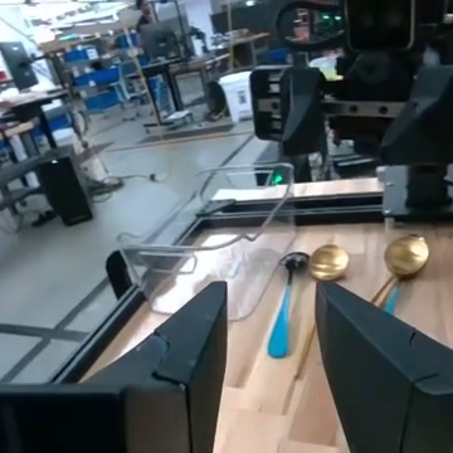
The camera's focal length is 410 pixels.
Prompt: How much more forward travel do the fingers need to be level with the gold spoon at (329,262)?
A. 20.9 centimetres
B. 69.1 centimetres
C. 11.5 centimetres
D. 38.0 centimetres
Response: D.

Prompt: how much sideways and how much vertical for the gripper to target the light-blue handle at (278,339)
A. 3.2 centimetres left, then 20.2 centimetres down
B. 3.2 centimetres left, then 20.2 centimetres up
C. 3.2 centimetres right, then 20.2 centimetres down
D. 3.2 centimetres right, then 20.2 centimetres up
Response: C.

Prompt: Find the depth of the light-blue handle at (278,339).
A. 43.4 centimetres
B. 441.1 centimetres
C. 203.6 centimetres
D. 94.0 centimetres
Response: A.

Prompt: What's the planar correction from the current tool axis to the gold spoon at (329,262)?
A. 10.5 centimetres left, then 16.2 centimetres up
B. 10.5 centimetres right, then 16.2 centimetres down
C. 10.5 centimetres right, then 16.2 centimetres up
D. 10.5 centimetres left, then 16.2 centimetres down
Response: B.

